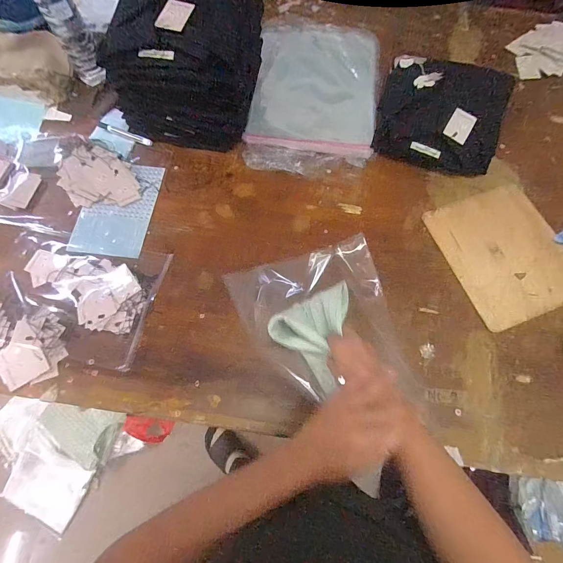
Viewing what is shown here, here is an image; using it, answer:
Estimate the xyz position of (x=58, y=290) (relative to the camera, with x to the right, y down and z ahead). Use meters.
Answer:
(-0.452, 0.017, 0.657)

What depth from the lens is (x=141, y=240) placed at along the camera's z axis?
2.307ft

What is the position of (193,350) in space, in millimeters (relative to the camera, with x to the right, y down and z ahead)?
(-170, 134, 630)

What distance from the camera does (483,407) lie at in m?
0.597

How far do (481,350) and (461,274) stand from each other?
6.14 inches

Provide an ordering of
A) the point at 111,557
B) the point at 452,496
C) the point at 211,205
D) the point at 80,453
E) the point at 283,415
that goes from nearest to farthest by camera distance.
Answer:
the point at 111,557
the point at 452,496
the point at 283,415
the point at 211,205
the point at 80,453

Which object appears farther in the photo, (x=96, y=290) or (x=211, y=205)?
(x=211, y=205)

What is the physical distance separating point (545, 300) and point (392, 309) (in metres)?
0.310

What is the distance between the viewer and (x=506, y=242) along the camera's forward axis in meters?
0.688

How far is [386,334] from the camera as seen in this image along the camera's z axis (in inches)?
24.79

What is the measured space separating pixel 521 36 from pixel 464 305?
0.805 metres

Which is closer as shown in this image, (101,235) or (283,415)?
(283,415)

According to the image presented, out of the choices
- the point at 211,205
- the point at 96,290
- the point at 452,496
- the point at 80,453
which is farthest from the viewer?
the point at 80,453

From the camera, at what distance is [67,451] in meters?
1.147

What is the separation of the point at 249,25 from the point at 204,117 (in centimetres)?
20.1

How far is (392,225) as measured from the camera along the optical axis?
0.718 metres

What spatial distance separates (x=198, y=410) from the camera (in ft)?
1.950

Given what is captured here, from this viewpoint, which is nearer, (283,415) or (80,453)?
(283,415)

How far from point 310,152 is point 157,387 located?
0.593m

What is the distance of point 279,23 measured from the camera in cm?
81.0

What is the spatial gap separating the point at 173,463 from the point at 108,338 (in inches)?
32.70

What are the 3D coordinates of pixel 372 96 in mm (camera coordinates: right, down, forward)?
(224, -454, 798)

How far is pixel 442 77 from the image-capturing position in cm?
72.8
